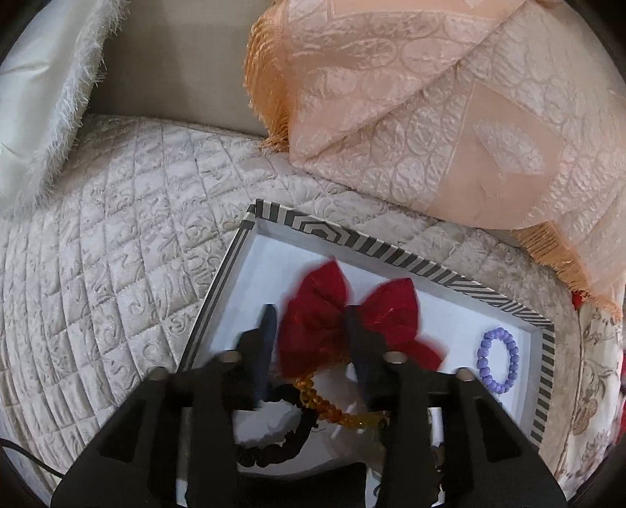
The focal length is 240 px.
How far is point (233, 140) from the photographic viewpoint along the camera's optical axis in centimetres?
22.4

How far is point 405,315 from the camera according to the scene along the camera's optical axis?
0.134 meters

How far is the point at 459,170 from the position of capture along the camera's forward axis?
0.167 m

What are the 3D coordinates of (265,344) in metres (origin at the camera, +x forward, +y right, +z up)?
(0.088, -0.017, -0.034)

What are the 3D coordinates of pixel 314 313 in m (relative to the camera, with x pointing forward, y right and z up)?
(0.127, 0.003, -0.031)

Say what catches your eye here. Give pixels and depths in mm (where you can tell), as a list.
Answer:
- flat tray (438, 273): 153 mm
- orange bead bracelet (337, 413)
- black bead bracelet (282, 441)
- quilted cream bed cover (117, 242): 147 mm
- peach fringed cloth (411, 97)
- red bow (324, 308): 128 mm

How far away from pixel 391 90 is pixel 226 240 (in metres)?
0.159

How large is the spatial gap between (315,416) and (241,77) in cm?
28.3

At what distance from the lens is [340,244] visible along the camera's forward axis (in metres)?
0.155

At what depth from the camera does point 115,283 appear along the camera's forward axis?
0.135 metres

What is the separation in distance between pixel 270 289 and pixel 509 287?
0.870 feet

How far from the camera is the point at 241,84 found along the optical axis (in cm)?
18.8

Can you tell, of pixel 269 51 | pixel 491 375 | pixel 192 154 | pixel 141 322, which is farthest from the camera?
pixel 192 154

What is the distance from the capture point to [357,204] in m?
0.206

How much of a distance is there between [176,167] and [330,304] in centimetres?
18.5

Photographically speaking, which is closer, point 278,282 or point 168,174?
point 278,282

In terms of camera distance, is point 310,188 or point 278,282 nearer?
point 278,282

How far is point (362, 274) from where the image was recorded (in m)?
0.168
